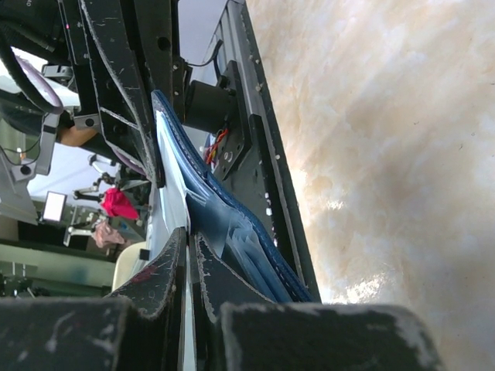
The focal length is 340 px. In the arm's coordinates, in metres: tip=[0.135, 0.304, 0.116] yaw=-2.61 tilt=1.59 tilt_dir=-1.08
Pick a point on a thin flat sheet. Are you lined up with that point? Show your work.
Thin flat sheet: at (168, 162)
Spot straight below the gripper: (380, 277)
Offset right in the image ≈ 0.016 m (as if seen from straight overhead; perspective puts the point's pixel left of the landing spot)
Offset up in the image ≈ 0.024 m
Image right, in the arm's axes = (cos(yaw), sin(yaw)) = (cos(-2.61), sin(-2.61)) = (-0.862, -0.507)
Image up, in the arm's axes = (-sin(yaw), cos(yaw)) = (0.507, -0.862)
Move = offset right × image right + offset up × image up = 0.016 × (-0.862, -0.507) + 0.024 × (0.507, -0.862) = (-0.002, -0.029) m
New position = tip + move = (0.135, 0.304) + (-0.002, -0.029) = (0.133, 0.275) m
Length of the move = √((-0.002)² + (-0.029)²) = 0.029 m
Lined up (within 0.02 m)? 0.029 ≥ 0.02, so no
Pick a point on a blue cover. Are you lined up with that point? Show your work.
Blue cover: at (243, 233)
Spot straight below the gripper: (380, 277)
Offset right in the image ≈ 0.026 m (as if seen from straight overhead; perspective puts the point's pixel left of the landing spot)
Offset up in the image ≈ -0.014 m (as if seen from straight overhead; perspective puts the point's pixel above the landing spot)
Image right, in the arm's axes = (cos(yaw), sin(yaw)) = (cos(-2.61), sin(-2.61)) = (-0.862, -0.507)
Image up, in the arm's axes = (-sin(yaw), cos(yaw)) = (0.507, -0.862)
Move = offset right × image right + offset up × image up = 0.026 × (-0.862, -0.507) + (-0.014) × (0.507, -0.862) = (-0.030, -0.001) m
New position = tip + move = (0.135, 0.304) + (-0.030, -0.001) = (0.105, 0.303) m
Length of the move = √((-0.030)² + (-0.001)²) = 0.030 m
Lined up (within 0.02 m)? 0.030 ≥ 0.02, so no
